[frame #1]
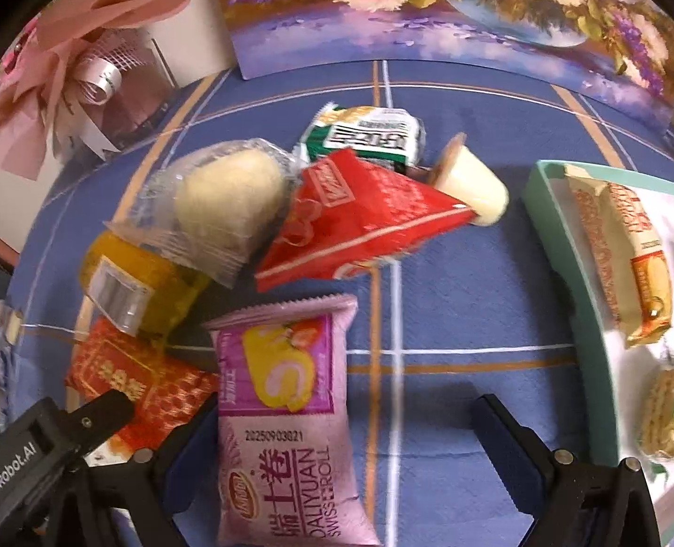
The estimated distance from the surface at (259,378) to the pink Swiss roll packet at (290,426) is 2.0 cm.
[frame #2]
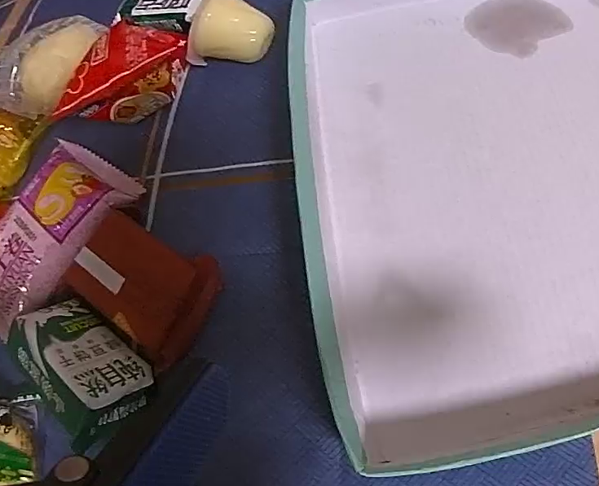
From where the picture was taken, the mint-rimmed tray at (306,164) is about 20.1 cm away.
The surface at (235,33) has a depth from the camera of 24.8 cm.
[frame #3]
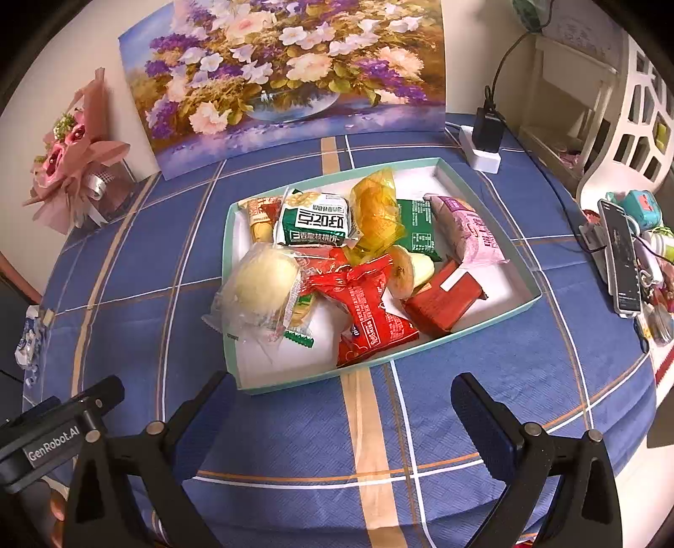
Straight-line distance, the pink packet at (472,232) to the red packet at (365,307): 13.2 cm.
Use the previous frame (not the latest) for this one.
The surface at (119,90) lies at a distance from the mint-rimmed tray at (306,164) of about 10.7 cm.
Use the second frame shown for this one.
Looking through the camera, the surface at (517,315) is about 17.8 cm away.
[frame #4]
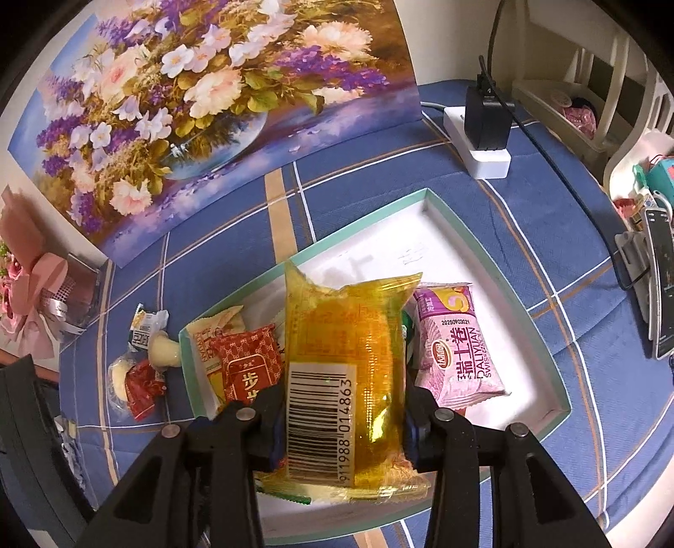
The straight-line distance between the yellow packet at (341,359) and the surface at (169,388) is 28.3 cm.
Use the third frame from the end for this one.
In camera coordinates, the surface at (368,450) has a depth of 17.5 cm.
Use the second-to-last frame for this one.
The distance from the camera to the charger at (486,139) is 29.4 cm.
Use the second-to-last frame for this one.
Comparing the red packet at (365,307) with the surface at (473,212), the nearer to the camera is the red packet at (365,307).
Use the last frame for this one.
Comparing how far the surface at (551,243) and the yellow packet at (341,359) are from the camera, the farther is the surface at (551,243).
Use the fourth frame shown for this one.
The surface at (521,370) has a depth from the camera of 16.8 cm.
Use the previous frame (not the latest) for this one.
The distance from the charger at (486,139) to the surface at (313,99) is 29.4 cm.
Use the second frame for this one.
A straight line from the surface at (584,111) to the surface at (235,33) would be 18.2 cm long.
